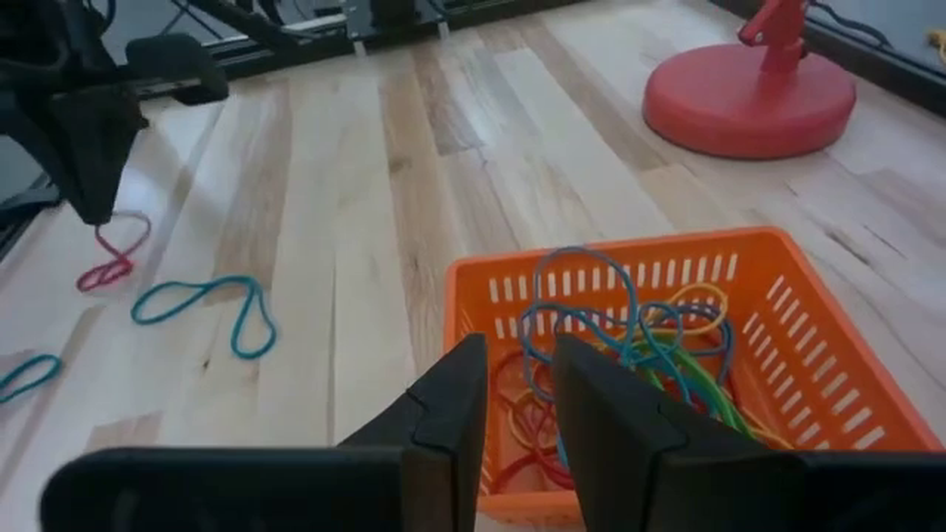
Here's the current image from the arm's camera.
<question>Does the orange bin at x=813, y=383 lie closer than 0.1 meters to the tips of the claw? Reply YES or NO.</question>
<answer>NO</answer>
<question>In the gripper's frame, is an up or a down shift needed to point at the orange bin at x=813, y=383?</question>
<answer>down</answer>
